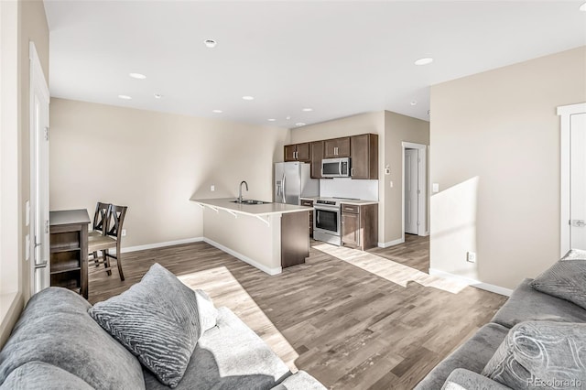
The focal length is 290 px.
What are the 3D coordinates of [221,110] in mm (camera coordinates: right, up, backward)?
(-1314, 1548, -5273)

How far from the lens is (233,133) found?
632cm

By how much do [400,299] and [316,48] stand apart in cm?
274

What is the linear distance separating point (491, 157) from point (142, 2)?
3.72 meters

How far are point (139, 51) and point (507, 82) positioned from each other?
3903 millimetres

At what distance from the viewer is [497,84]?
326 cm

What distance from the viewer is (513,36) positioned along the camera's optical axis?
2.54 m

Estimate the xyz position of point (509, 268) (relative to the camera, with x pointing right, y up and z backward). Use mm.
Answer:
(2419, -823, -3223)

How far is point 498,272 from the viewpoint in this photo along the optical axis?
331cm

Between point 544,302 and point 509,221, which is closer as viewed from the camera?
point 544,302

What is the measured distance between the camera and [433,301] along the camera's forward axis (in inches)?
121

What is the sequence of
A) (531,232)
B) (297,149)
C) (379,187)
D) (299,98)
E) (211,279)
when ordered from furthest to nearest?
(297,149)
(379,187)
(299,98)
(211,279)
(531,232)

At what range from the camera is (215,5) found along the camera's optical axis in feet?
6.89

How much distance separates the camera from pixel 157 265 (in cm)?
166

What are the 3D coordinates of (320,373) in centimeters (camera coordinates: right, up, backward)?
(19, -121, -196)

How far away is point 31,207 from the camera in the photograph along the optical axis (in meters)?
1.68

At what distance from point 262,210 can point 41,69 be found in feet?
8.73

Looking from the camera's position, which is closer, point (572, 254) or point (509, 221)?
point (572, 254)

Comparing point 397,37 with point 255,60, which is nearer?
point 397,37

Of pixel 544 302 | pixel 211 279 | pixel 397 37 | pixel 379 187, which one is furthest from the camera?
pixel 379 187

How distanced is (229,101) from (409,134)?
11.8ft

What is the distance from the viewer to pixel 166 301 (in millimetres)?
1359

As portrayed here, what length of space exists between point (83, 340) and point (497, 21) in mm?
3278
